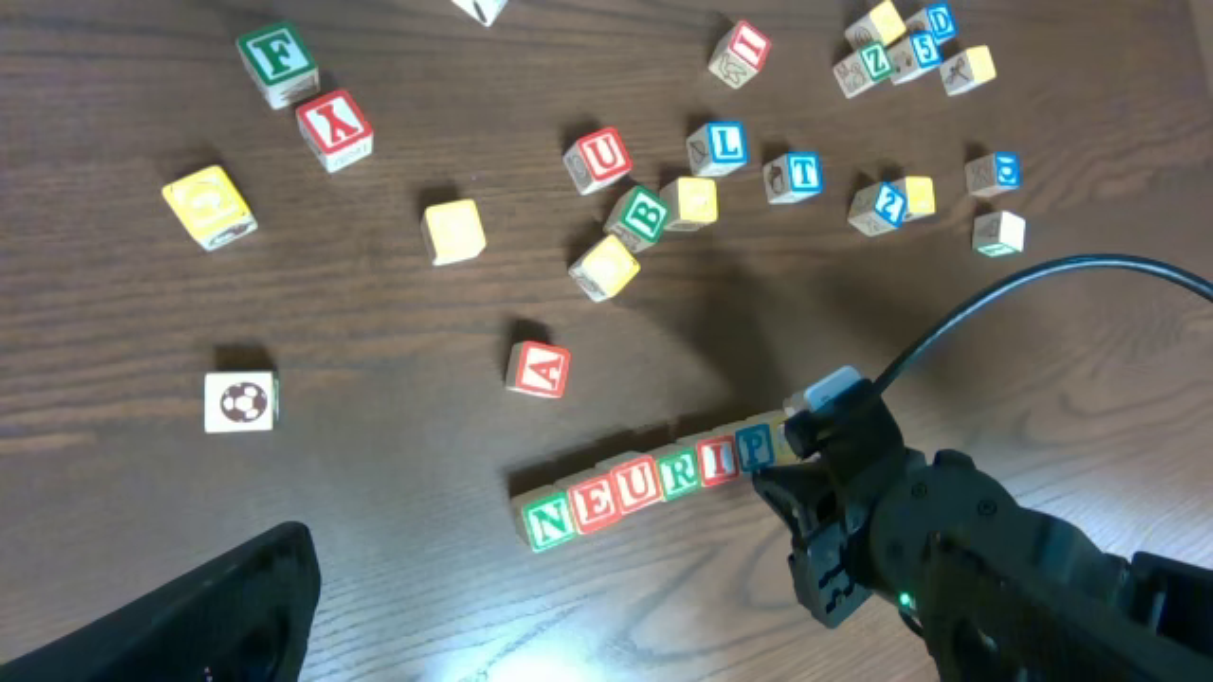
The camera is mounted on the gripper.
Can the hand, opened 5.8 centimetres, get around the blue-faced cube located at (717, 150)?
Yes.
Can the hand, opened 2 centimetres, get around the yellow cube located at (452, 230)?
No.
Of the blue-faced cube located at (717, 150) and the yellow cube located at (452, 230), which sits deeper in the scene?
The blue-faced cube.
